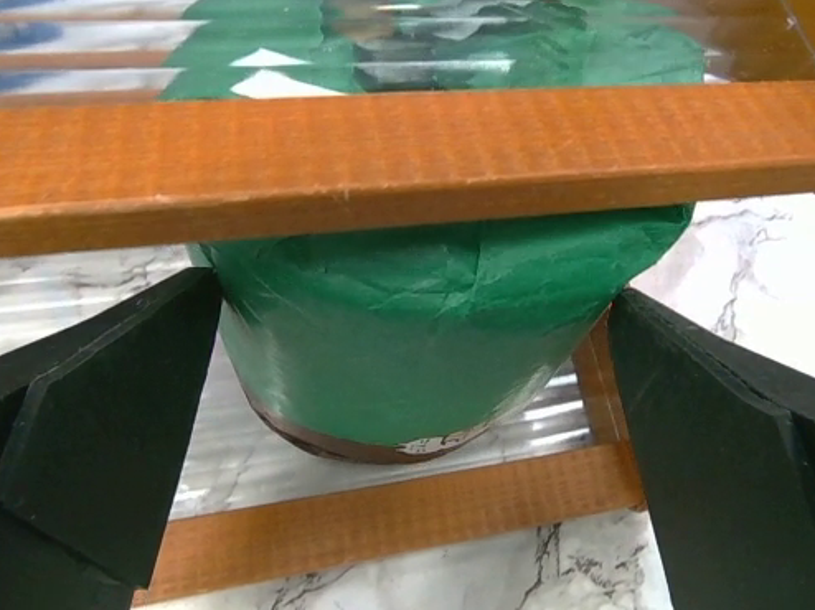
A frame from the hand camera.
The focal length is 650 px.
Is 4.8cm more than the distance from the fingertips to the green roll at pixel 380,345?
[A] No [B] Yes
B
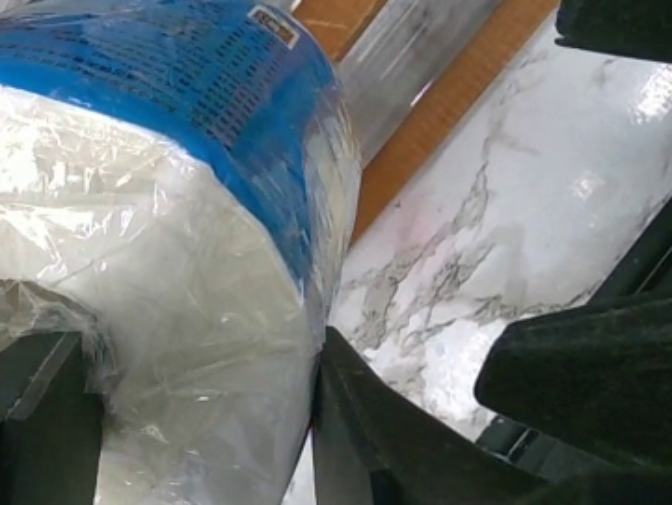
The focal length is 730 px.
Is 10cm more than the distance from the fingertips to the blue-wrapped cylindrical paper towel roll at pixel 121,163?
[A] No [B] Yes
B
